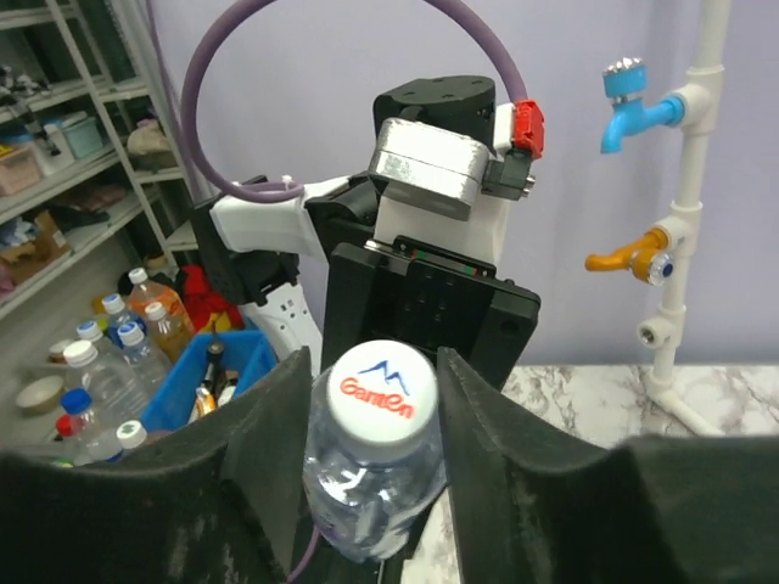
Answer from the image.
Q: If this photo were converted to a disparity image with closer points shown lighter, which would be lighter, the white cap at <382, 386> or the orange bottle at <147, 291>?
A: the white cap
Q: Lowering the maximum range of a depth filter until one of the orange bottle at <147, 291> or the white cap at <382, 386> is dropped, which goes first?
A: the orange bottle
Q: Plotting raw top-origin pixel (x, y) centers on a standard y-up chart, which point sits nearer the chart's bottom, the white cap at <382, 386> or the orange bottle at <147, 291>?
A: the orange bottle
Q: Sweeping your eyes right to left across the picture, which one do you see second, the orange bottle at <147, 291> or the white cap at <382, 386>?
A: the orange bottle
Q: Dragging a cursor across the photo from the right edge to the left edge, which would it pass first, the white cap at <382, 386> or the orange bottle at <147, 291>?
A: the white cap
